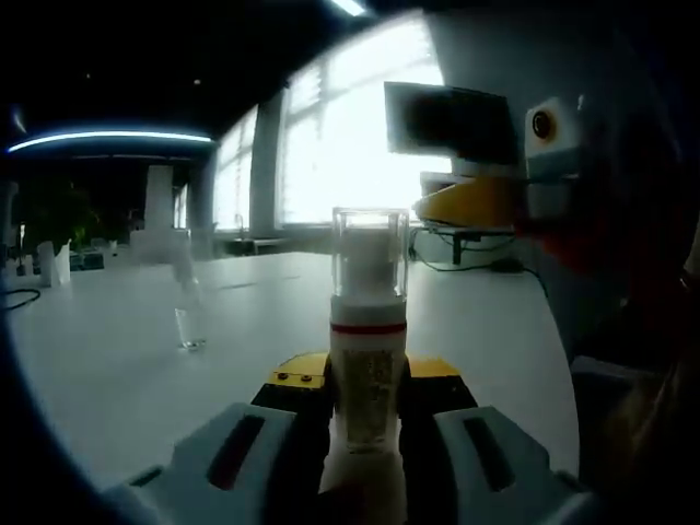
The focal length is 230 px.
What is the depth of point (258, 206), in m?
2.530
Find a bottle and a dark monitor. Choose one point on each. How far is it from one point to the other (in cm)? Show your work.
Bottle: at (370, 237), depth ≈ 8.2 cm
Dark monitor: at (455, 123), depth ≈ 82.9 cm
Difference in the image plane ≈ 69.6 cm
Depth difference = 82.9 − 8.2 = 74.7 cm
Straight-line distance = √(difference in the image plane² + depth difference²) = √(69.6² + 74.7²) = 102.1 cm
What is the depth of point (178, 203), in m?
3.921
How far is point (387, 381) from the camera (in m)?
0.082
